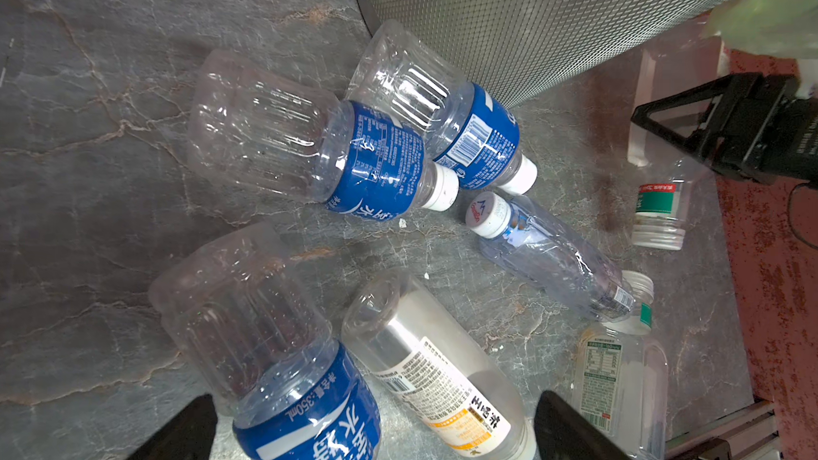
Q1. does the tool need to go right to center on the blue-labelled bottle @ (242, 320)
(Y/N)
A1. N.

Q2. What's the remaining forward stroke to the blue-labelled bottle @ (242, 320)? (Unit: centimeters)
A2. 5

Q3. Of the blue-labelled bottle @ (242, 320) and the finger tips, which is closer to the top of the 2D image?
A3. The blue-labelled bottle @ (242, 320).

